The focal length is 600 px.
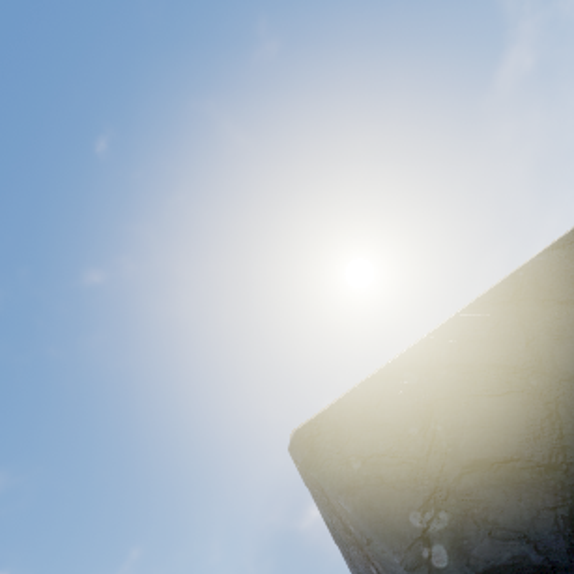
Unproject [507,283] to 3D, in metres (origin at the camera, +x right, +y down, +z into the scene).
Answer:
(0.64, 0.00, 1.76)

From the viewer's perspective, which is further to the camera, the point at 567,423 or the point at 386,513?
the point at 567,423

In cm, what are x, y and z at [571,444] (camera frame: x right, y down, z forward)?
(64, 36, 131)

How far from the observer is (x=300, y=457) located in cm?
145

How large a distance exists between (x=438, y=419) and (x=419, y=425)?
0.05 m

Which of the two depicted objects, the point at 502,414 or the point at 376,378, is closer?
the point at 502,414

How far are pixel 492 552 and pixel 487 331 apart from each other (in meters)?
0.64

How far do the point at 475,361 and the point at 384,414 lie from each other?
290 millimetres

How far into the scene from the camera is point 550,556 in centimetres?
112

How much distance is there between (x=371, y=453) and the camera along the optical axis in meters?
1.38

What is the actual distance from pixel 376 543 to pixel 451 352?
558mm

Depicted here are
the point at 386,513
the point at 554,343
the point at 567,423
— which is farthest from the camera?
the point at 554,343

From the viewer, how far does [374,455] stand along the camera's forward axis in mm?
1376

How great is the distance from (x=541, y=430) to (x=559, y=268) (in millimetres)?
606

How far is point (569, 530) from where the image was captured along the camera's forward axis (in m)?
1.16

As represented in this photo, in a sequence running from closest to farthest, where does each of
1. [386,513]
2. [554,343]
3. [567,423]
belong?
1. [386,513]
2. [567,423]
3. [554,343]

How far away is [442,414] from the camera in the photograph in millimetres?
1435

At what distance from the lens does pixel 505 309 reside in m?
1.67

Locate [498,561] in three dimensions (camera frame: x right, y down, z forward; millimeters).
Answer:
(418, 556, 1133)

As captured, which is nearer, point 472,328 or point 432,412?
point 432,412

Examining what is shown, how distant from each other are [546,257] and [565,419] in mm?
616

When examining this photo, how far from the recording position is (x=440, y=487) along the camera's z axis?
4.21 feet

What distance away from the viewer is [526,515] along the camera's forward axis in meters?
1.20
